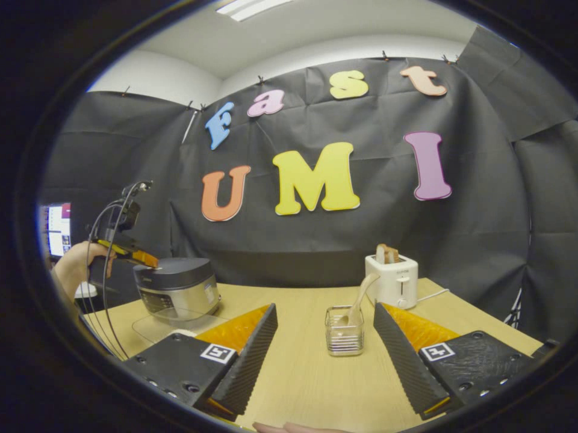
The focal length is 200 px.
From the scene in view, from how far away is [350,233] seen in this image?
2.337ft

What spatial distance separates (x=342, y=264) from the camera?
722mm

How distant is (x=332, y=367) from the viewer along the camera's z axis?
252 mm

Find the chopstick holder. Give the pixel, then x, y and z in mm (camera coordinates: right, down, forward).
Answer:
(344, 332), at (96, 242, 298)

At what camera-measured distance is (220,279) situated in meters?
0.94

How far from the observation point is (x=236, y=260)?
897 millimetres

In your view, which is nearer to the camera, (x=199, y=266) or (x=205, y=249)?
(x=199, y=266)

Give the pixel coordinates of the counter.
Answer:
(312, 385)

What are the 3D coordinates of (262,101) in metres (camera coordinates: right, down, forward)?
(-0.177, -0.739, 0.951)

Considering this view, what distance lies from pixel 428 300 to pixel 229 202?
95.3 cm

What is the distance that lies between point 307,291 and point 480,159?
3.137ft

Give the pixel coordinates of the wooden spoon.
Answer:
(359,300)

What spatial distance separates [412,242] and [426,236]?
6.3 cm

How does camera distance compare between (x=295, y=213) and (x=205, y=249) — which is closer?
(x=295, y=213)

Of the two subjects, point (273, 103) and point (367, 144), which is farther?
point (273, 103)

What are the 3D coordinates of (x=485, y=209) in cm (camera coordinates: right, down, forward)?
(74.2, -5.9, 48.2)

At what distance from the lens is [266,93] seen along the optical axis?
37.51 inches

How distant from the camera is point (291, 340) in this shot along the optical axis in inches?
14.66

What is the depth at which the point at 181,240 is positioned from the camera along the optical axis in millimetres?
1052

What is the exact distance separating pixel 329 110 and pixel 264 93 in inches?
18.17
